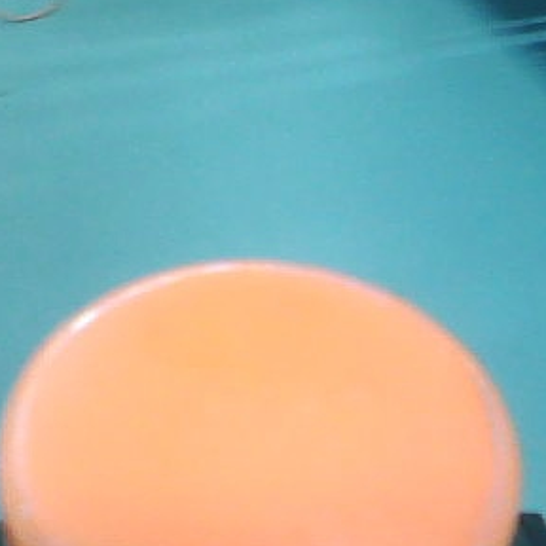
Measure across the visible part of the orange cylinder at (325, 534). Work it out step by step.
Actual size ≈ 4.9 cm
Opposite edges: (6, 534), (512, 534)
Apparent size = 512 − 6 = 506 px
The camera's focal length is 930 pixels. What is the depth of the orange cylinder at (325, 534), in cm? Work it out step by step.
Depth = focal length × actual size / apparent size = 930 × 4.9 / 506 = 9.0 cm
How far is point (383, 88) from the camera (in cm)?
214.1
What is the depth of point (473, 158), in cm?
194.7
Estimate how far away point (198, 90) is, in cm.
214.9
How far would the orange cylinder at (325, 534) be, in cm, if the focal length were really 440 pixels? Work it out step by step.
Depth = focal length × actual size / apparent size = 440 × 4.9 / 506 = 4.3 cm
